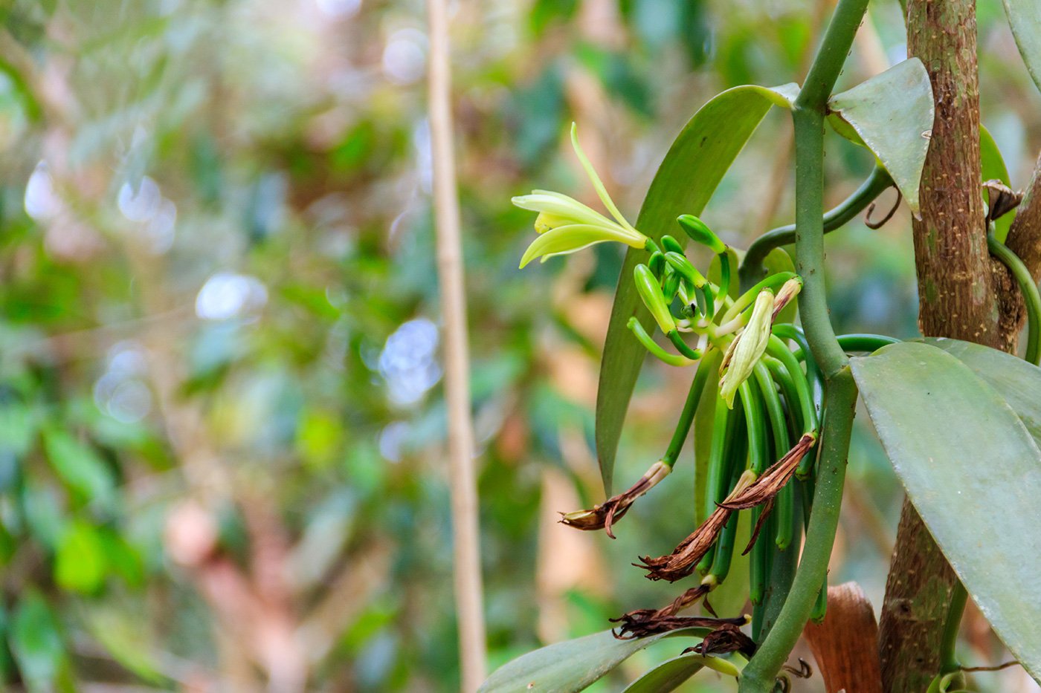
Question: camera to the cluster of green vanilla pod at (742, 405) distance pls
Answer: About 54.8 centimeters.

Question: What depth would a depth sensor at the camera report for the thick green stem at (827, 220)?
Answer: Around 57.7 centimeters.

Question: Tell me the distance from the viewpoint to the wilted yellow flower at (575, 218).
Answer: It's 57.0 centimeters away.

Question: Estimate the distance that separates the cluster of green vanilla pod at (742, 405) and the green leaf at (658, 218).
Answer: Straight line: 9.8 centimeters.

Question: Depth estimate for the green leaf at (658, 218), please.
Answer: 60.0 centimeters, roughly.

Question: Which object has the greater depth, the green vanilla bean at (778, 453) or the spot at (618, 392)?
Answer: The spot at (618, 392), it's more distant.

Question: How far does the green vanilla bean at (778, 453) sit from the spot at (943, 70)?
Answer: Roughly 15.9 centimeters in a straight line.

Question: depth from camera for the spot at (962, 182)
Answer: Approximately 53.0 centimeters.

